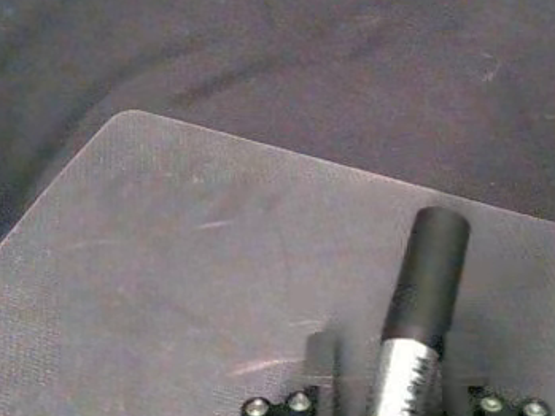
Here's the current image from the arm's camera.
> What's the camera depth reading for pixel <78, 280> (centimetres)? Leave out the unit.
21.9
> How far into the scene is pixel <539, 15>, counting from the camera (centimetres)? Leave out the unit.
26.7
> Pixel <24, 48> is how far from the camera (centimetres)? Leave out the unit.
29.6
